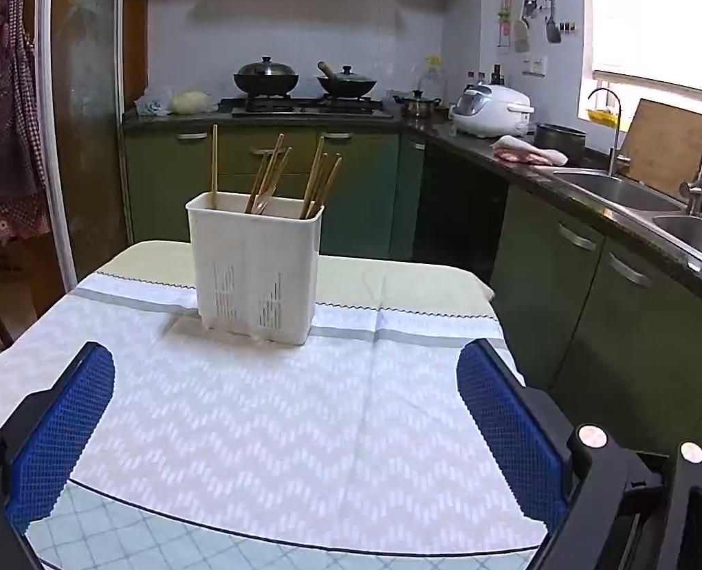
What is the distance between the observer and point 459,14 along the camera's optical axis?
196.7 cm

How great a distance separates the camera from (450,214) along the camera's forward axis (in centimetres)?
149.9

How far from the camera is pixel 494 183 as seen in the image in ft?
3.967

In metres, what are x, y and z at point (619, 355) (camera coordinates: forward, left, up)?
(0.757, -0.572, -0.163)

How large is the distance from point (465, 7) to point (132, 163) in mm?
1924

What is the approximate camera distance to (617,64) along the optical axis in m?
1.208

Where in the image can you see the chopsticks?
(263,181)

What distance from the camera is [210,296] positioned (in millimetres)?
473

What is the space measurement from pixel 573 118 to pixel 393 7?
1.279 m

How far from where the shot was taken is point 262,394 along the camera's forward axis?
41.3 centimetres

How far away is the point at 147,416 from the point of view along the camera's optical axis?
36.0cm

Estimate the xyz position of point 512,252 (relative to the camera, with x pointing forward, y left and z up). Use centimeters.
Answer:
(115.0, -46.4, 8.0)

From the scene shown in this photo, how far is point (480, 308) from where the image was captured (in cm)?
59.4

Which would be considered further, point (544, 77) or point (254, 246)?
point (544, 77)

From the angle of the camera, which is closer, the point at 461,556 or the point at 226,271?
the point at 461,556

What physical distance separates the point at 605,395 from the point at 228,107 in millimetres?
1948

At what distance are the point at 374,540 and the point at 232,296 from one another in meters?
0.304

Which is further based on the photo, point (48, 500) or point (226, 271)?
point (226, 271)
